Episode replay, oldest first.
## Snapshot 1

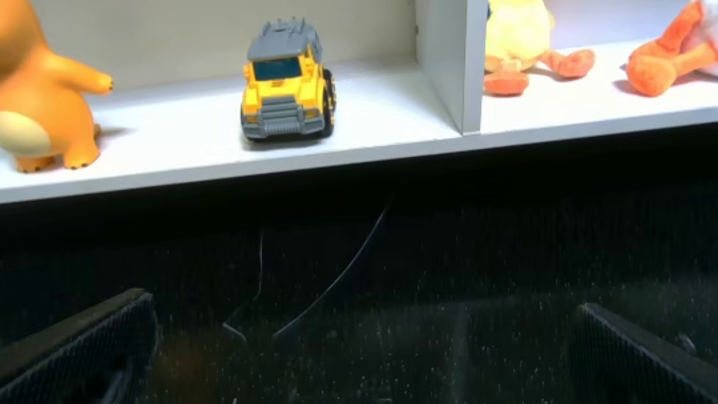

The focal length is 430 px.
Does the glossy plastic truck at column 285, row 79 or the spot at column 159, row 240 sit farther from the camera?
the spot at column 159, row 240
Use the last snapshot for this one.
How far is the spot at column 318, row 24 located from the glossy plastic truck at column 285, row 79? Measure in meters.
about 0.156 m
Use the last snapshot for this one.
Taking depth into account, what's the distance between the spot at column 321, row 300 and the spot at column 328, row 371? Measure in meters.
about 0.057 m
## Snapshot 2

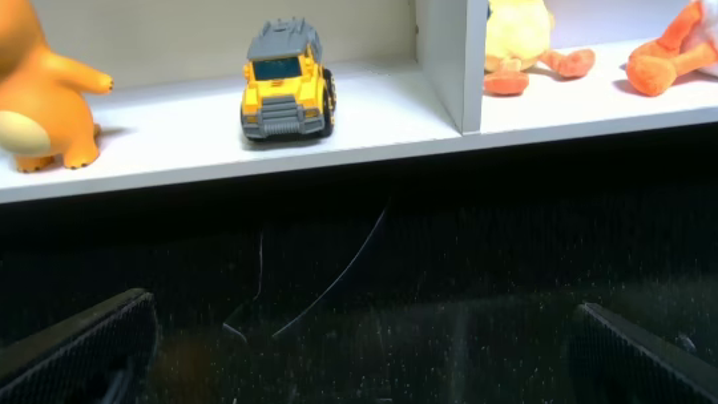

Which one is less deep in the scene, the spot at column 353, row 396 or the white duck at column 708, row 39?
the spot at column 353, row 396
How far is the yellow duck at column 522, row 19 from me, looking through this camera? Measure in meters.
about 0.337 m
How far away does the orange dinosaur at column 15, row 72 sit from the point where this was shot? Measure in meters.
about 0.276 m
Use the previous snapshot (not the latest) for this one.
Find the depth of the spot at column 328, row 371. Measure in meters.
about 0.260 m
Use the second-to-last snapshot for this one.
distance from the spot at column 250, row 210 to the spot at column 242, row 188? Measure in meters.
about 0.043 m
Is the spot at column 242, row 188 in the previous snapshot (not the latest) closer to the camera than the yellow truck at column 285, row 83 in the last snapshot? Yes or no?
no
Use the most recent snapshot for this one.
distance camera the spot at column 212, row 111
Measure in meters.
about 0.385 m
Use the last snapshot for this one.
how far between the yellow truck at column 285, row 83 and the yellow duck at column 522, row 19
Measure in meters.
about 0.192 m
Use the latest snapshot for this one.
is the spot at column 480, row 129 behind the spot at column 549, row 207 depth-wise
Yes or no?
no
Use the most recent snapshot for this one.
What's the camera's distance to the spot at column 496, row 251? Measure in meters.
about 0.331 m
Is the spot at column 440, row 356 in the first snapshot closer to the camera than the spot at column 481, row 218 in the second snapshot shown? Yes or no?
yes
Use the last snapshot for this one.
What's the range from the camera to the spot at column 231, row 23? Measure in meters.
about 0.429 m
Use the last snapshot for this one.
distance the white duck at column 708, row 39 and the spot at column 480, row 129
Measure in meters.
about 0.170 m
